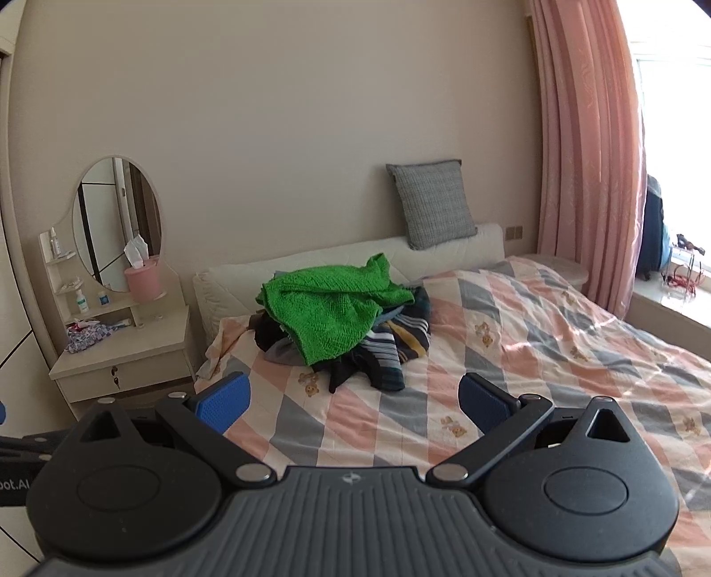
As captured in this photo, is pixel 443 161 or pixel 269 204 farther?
pixel 443 161

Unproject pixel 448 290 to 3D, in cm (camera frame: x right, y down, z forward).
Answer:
(32.0, -3.5, 110.0)

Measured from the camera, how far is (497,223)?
170.0 cm

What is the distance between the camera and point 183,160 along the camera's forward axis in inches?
43.44

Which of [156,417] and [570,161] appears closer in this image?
[156,417]

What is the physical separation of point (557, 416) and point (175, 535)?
9.5 centimetres

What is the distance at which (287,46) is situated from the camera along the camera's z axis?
3.581ft

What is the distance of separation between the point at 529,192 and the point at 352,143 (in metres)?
1.247

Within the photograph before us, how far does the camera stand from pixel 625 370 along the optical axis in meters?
0.781

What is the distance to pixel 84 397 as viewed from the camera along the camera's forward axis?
3.006 ft

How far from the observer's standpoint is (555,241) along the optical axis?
1.857m

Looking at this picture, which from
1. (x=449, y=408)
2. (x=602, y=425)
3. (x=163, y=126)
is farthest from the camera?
(x=163, y=126)

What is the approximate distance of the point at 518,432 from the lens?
6.9 cm

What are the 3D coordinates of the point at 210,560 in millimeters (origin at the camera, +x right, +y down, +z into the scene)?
(-21, 38, 34)

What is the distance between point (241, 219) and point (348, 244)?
47.4cm

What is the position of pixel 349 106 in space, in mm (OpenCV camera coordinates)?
(-24, -870, 1294)

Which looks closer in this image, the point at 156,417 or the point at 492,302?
the point at 156,417

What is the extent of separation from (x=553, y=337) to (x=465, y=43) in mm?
1626

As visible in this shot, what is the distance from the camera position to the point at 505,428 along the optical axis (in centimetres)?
7.2

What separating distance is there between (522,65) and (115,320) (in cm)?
267.7

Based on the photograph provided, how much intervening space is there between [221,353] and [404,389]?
0.594 metres

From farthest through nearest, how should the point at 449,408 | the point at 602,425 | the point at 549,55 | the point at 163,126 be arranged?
the point at 549,55 → the point at 163,126 → the point at 449,408 → the point at 602,425

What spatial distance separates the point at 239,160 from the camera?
120.1 cm
